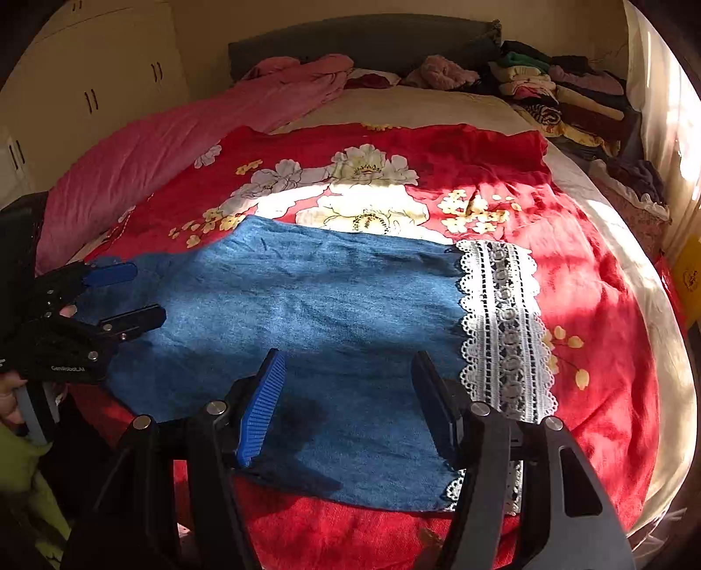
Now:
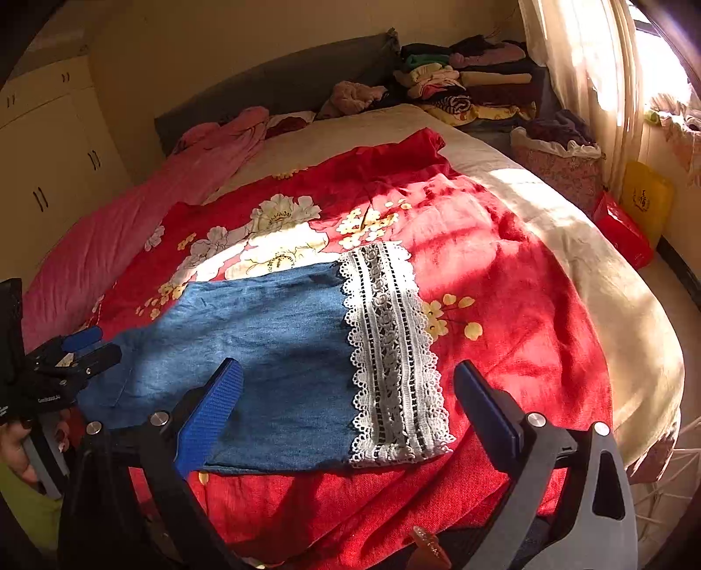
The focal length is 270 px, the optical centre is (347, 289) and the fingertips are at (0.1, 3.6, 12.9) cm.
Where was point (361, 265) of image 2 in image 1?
[485, 263]
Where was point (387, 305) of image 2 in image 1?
[514, 323]
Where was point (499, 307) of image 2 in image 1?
[601, 357]
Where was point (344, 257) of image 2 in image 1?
[465, 245]
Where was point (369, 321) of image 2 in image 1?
[489, 335]
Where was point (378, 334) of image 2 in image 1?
[497, 354]
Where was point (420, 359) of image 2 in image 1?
[543, 401]
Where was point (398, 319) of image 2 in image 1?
[524, 344]
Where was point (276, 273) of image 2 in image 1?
[369, 235]
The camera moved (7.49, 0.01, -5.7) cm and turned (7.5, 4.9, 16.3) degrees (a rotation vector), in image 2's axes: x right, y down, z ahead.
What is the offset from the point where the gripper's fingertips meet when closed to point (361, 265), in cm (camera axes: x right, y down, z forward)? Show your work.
In image 1: (485, 263)
Lens distortion: too large to triangulate
Estimated depth ≈ 26.9 cm
Right of the camera = (x − centre x) × depth / focal length = (361 − 347) × 26.9 / 270 = 1.4 cm
Down from the camera = (y − centre y) × depth / focal length = (265 − 289) × 26.9 / 270 = -2.4 cm
Offset = (right, down, depth) − fingertips = (1.4, -2.4, 26.9) − (0.1, 3.6, 12.9) = (1.3, -6.0, 14.0) cm
If I closed now, would that point be between the fingertips? no
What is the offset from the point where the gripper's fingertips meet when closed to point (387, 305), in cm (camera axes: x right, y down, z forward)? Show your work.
In image 1: (514, 323)
Lens distortion: too large to triangulate
Estimated depth ≈ 22.9 cm
Right of the camera = (x − centre x) × depth / focal length = (387 − 347) × 22.9 / 270 = 3.4 cm
Down from the camera = (y − centre y) × depth / focal length = (305 − 289) × 22.9 / 270 = 1.4 cm
Offset = (right, down, depth) − fingertips = (3.4, 1.4, 22.9) − (0.1, 3.6, 12.9) = (3.3, -2.2, 10.0) cm
If I closed now, would that point be between the fingertips? no
